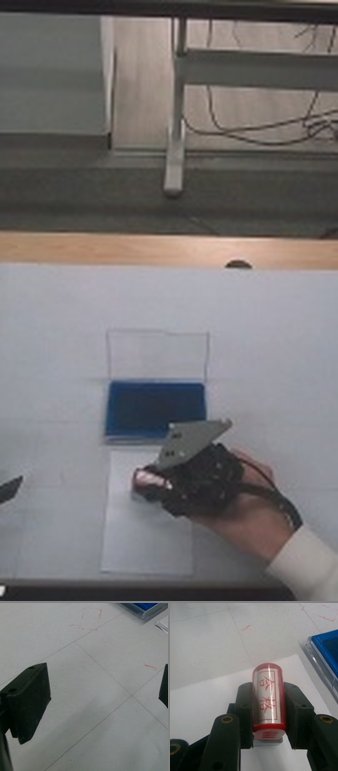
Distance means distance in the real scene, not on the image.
- the point at (130, 732) distance from the point at (156, 737): 2.2 centimeters
- sensor-to-point at (157, 682) distance: 14.9 centimeters
- the point at (156, 737) depth: 12.4 centimeters
- viewer distance to the point at (156, 708): 13.6 centimeters
- farther from viewpoint the point at (61, 613) vs the point at (79, 754): the point at (61, 613)
